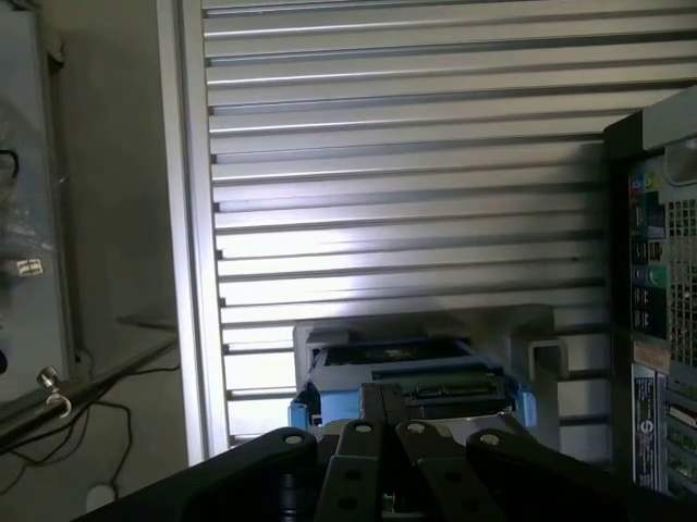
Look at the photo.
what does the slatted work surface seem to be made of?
it looks like shiny metal, probably aluminium.

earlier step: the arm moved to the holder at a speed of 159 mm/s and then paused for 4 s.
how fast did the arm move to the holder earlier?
it moved at 159 mm/s.

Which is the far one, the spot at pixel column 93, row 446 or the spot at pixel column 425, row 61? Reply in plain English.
The spot at pixel column 93, row 446 is further.

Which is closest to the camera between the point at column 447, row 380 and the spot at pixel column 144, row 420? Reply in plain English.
The point at column 447, row 380 is in front.

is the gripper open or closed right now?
looks closed

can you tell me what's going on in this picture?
a black robot gripper is over a slatted silver work surface, near a grey and blue holder with a dark part in it, with what looks like a computer case on the right.

